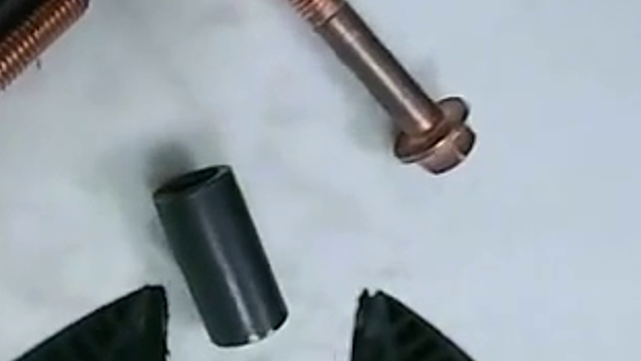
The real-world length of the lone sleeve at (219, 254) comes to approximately 3.6cm.
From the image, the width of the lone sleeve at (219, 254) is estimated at 1.7cm.
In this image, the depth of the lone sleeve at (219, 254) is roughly 18.4cm.
